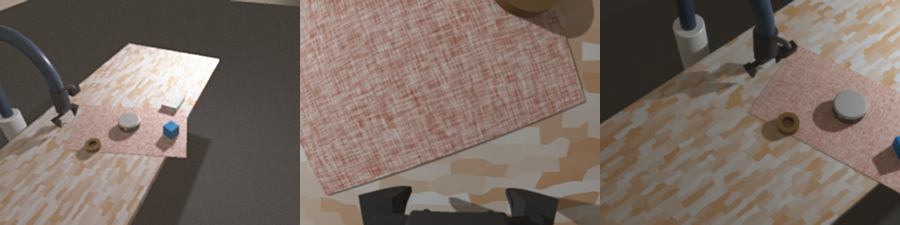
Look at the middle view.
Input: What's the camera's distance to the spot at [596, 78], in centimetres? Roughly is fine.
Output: Approx. 17 centimeters
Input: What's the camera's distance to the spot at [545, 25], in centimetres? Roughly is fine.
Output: Approx. 17 centimeters
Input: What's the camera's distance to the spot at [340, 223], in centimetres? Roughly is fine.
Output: Approx. 20 centimeters
